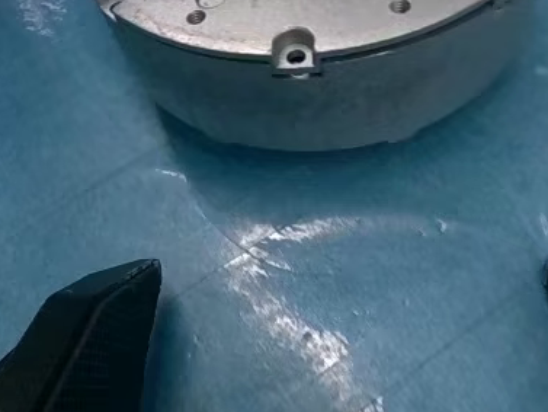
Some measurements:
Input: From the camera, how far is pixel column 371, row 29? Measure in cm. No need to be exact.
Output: About 9 cm.
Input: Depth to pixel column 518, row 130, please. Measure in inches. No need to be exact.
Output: About 5 in.
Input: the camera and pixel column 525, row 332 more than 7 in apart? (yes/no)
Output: No.
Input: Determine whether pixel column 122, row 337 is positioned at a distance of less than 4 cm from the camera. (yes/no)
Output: No.
